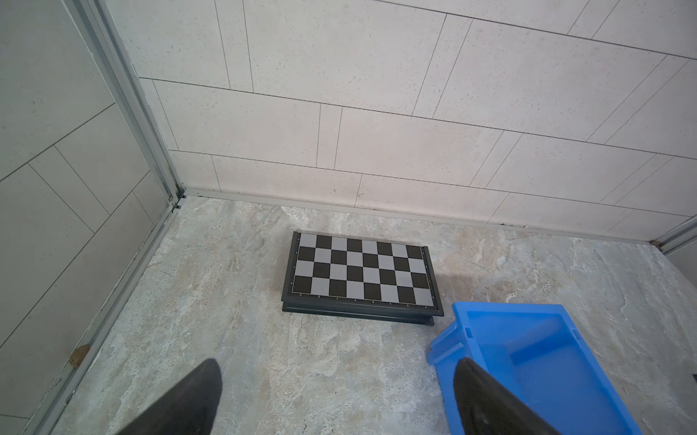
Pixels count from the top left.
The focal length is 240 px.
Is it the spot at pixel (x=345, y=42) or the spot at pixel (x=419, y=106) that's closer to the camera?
The spot at pixel (x=345, y=42).
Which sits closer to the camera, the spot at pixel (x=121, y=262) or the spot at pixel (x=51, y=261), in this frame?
The spot at pixel (x=51, y=261).
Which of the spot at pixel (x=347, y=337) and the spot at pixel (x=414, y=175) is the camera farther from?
The spot at pixel (x=414, y=175).
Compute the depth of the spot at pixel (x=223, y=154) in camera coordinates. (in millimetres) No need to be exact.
485 millimetres.
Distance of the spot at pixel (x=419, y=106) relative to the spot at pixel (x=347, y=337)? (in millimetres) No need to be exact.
366 millimetres.
